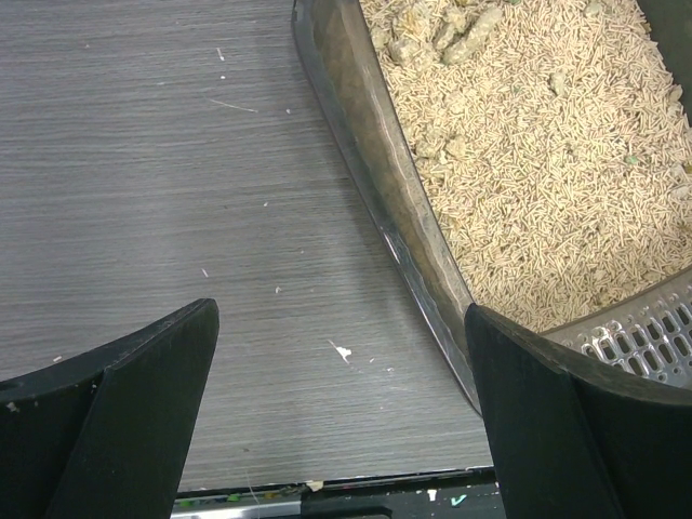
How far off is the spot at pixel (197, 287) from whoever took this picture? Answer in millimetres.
320 mm.
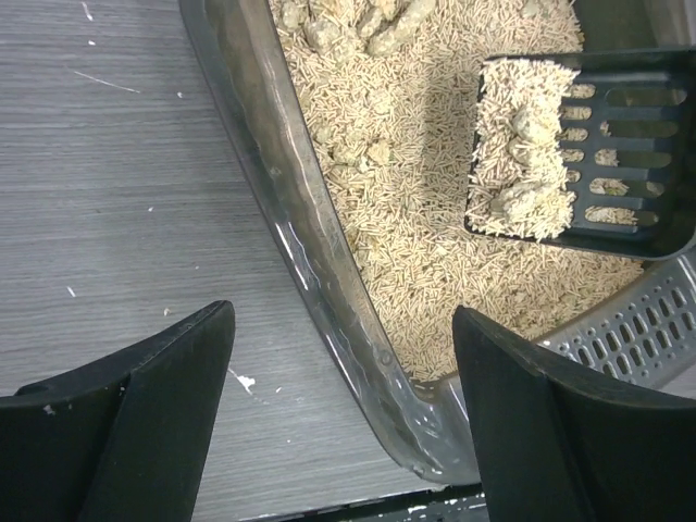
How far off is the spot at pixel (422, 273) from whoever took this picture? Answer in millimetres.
290 mm.
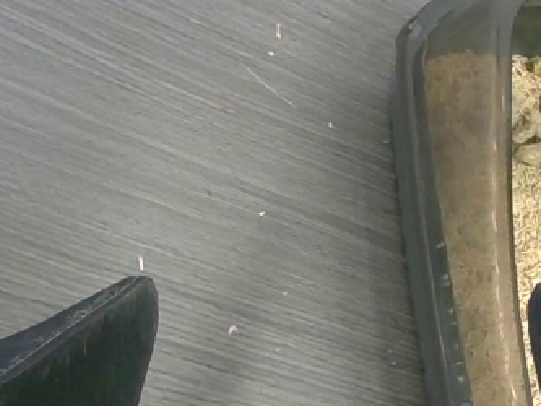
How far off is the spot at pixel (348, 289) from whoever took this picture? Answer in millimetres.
349 mm.
